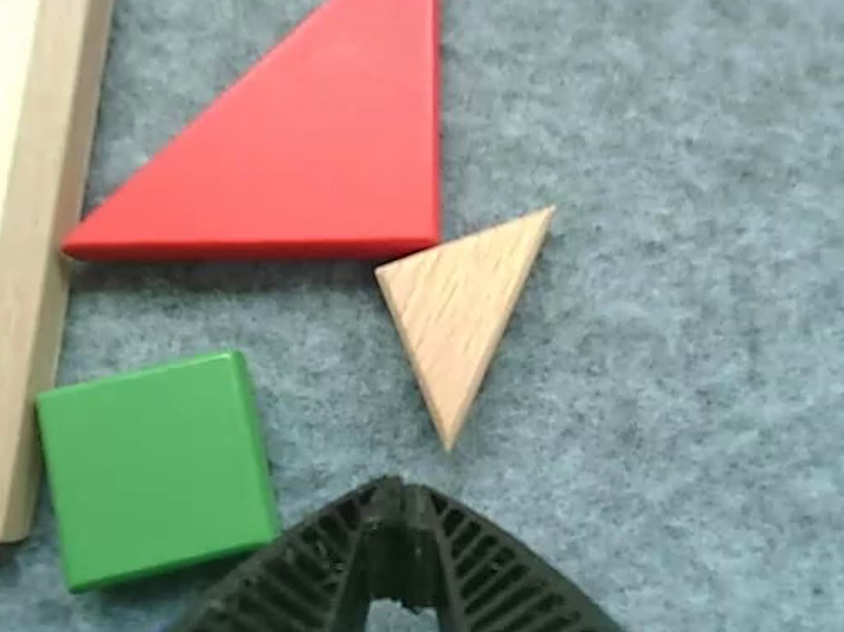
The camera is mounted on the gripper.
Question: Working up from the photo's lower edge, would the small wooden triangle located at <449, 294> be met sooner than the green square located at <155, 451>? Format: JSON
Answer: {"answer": "no"}

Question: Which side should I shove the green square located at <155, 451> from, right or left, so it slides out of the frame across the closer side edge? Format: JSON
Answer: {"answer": "right"}

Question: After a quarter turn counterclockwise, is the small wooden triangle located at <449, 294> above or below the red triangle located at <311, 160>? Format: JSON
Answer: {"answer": "above"}

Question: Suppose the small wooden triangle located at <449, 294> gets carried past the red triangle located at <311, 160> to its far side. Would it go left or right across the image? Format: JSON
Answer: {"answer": "left"}

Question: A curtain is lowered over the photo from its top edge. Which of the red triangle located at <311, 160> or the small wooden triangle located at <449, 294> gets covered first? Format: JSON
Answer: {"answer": "the red triangle"}

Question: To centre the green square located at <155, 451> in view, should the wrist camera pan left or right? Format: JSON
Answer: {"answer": "left"}

